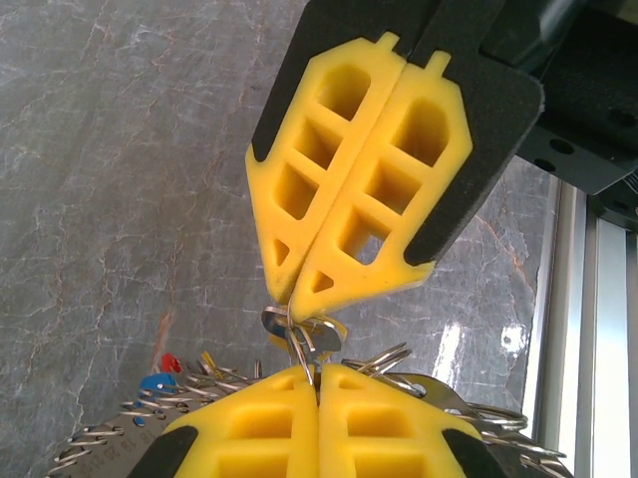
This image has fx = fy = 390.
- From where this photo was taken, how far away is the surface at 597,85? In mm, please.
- ~84mm
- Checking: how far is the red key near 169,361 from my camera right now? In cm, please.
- ~19.1cm
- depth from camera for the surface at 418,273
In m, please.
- ~0.080m
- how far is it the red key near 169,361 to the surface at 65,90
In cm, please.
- ~20.2cm
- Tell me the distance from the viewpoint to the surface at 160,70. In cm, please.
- ~28.6cm
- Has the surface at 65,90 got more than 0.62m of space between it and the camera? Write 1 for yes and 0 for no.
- 0
